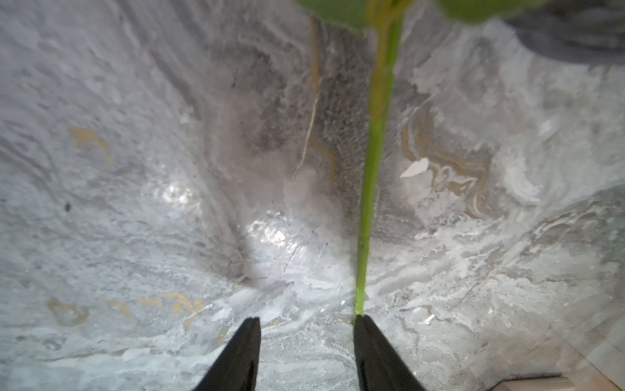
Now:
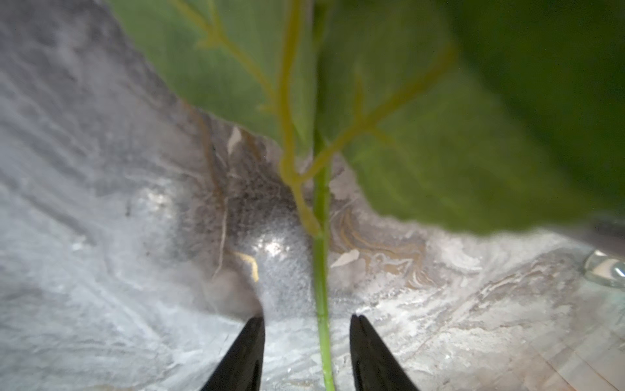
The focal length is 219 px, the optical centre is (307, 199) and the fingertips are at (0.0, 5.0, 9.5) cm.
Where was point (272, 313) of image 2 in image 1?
[339, 227]
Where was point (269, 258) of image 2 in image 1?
[347, 158]
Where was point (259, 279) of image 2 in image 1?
[334, 182]
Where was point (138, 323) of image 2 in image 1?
[220, 221]
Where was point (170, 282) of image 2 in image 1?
[256, 173]
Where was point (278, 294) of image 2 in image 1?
[348, 203]
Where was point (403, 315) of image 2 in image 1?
[457, 249]
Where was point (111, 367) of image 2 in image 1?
[188, 270]
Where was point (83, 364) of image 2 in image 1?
[166, 263]
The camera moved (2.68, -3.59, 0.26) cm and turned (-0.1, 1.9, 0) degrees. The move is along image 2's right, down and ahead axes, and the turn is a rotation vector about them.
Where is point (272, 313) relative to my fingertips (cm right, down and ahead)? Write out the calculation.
In image 1: (339, 227)
Lens distortion: small
Without the rotation = (339, 227) rotated by (0.1, -1.9, 0) degrees = (332, 226)
Disparity in y = 226 - 313 = -87 px
Pixels from centre = 226 - 199 = 27 px
Depth = (focal length * move down - pixels from centre * move ahead) / disparity = (219 * (-3.59) - 27 * 0.26) / (-87) = (-786.21 - 7.02) / (-87) = -793.23 / (-87) = 9.1 cm
Right of the camera: about -1.4 cm
Down from the camera: about 4.4 cm
From the fingertips = (right, down, depth) - fingertips = (-1.4, 4.4, 9.1) - (0.0, 5.0, 9.5) = (-1.4, -0.6, -0.4) cm
Is that point where the fingertips would close? yes
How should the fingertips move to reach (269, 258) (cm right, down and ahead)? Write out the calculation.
In image 1: (347, 158)
Lens distortion: small
Without the rotation = (347, 158) rotated by (0.1, -1.9, 0) degrees = (340, 158)
Disparity in y = 158 - 258 = -100 px
Pixels from centre = 158 - 199 = -41 px
Depth = (focal length * move down - pixels from centre * move ahead) / disparity = (219 * (-3.59) - (-41) * 0.26) / (-100) = (-786.21 - (-10.66)) / (-100) = -775.55 / (-100) = 7.8 cm
Right of the camera = (x - centre x) * depth / focal length = (269 - 307) * 7.8 / 219 = -1.4 cm
Down from the camera = (y - centre y) * depth / focal length = (258 - 199) * 7.8 / 219 = 2.1 cm
From the fingertips = (right, down, depth) - fingertips = (-1.4, 2.1, 7.8) - (0.0, 5.0, 9.5) = (-1.4, -2.9, -1.7) cm
Is that point where the fingertips would close? no
